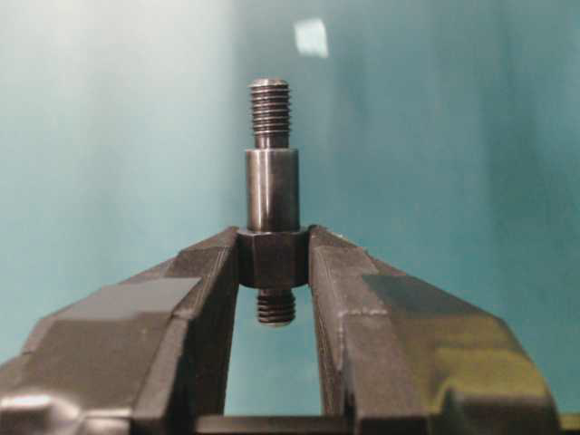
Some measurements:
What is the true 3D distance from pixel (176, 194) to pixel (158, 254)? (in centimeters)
2.4 cm.
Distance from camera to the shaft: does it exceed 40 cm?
Nope.
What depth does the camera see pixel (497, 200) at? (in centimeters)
22.7 cm.
